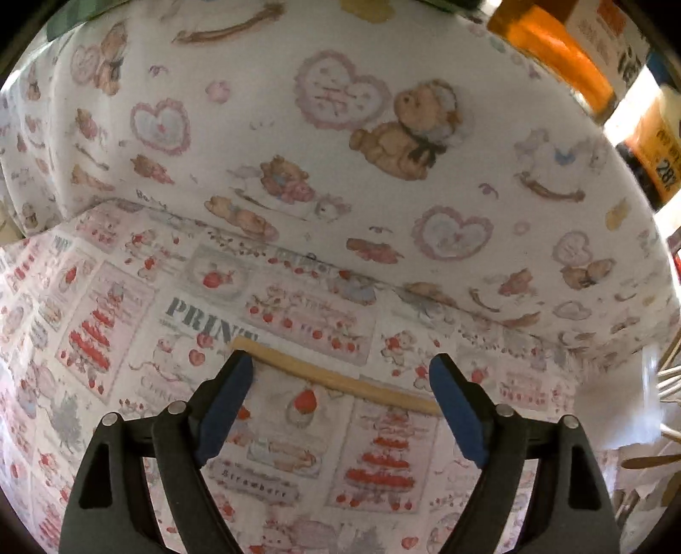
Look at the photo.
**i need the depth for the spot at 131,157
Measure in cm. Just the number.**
9.4

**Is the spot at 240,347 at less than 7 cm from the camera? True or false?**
False

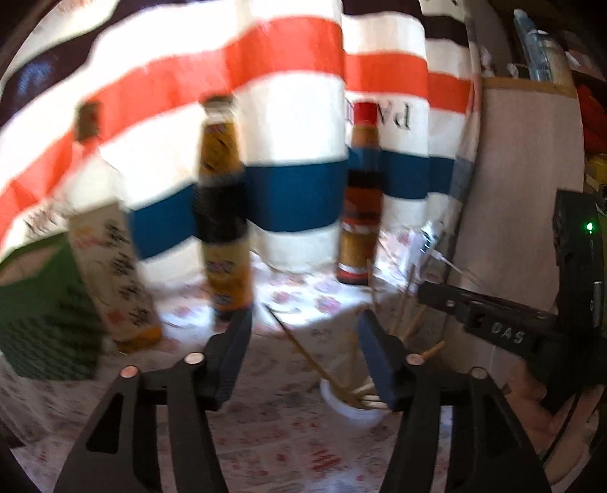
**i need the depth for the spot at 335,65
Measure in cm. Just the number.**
15.5

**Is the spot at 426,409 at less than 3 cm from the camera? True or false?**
False

